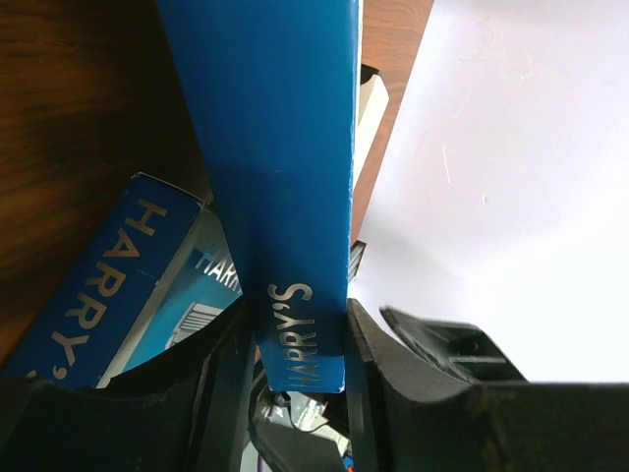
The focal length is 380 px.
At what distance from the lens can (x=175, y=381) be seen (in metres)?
0.07

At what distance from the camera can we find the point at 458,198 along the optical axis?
0.63 meters

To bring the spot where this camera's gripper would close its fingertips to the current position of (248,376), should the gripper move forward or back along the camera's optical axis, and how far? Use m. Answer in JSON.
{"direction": "back", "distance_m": 0.030}

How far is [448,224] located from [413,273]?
119 millimetres

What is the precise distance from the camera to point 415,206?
66.9cm

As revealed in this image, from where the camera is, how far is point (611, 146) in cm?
52.4

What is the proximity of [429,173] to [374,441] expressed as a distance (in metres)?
0.62

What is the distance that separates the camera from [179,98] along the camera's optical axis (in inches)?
5.98

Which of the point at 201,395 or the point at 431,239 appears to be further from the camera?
the point at 431,239

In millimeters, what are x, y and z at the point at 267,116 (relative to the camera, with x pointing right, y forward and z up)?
(-10, 71, 23)

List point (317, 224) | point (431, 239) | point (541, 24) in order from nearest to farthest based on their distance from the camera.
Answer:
point (317, 224) → point (541, 24) → point (431, 239)

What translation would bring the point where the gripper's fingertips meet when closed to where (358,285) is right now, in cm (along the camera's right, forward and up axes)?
(8.4, 63.1, -7.0)

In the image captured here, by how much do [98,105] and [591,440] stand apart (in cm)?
14.2

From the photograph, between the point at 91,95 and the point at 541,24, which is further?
the point at 541,24

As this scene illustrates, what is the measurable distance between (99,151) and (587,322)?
0.72 metres

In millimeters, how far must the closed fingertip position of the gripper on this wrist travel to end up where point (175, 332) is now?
54

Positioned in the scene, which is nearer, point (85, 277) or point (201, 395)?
point (201, 395)

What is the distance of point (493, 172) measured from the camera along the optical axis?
0.60 metres

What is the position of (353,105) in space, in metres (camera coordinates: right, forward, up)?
(0.006, 0.070, 0.025)

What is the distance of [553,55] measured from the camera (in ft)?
1.69

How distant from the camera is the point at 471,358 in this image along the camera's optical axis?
0.654ft

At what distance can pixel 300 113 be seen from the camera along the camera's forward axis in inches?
2.77

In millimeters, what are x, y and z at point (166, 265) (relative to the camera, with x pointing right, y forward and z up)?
(-53, 131, -9)

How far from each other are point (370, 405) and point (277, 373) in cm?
9.2

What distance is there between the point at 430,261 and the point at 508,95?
0.968 ft

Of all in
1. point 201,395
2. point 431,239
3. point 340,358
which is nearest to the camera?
point 201,395

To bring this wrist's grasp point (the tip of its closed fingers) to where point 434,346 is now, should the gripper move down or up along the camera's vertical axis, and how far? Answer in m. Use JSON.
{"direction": "down", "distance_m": 0.028}
